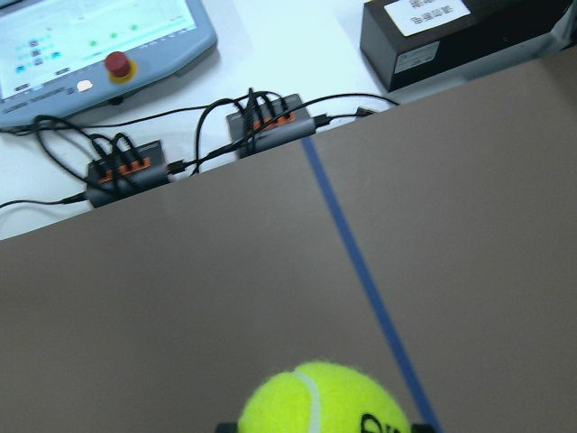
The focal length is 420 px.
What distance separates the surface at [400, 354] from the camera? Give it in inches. About 11.8 in
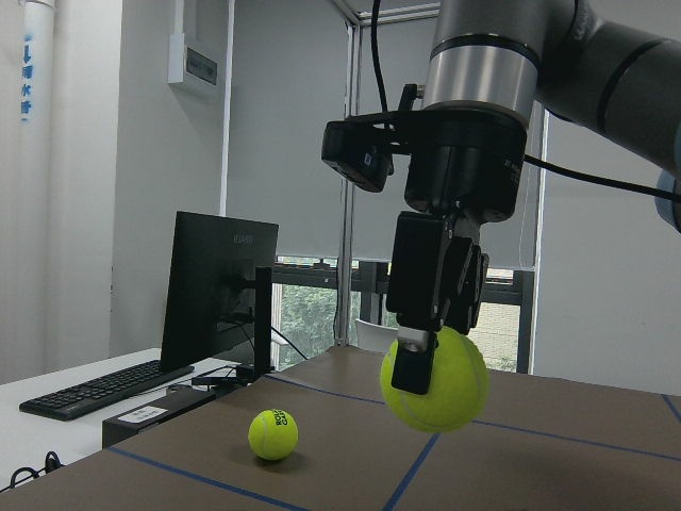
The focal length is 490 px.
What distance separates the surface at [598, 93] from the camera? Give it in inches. About 14.2 in
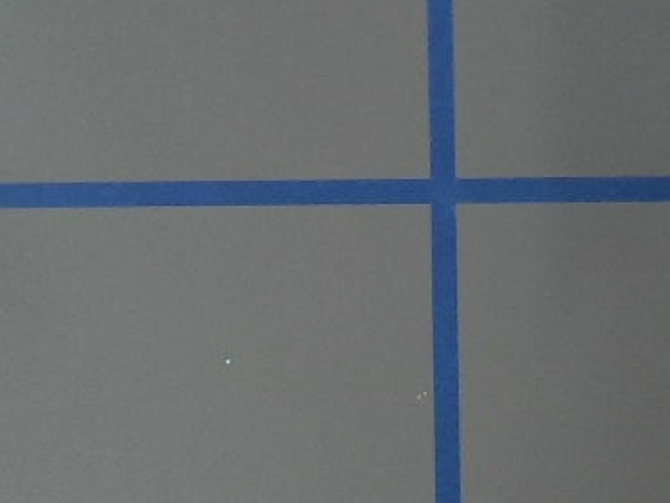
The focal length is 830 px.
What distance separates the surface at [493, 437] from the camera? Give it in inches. About 13.0 in
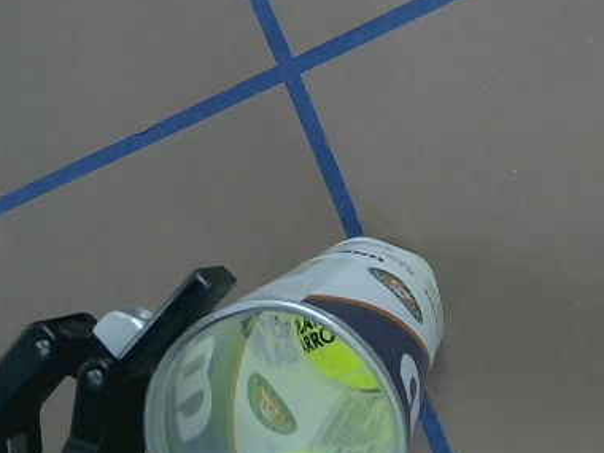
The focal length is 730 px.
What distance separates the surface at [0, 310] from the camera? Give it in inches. About 18.4 in
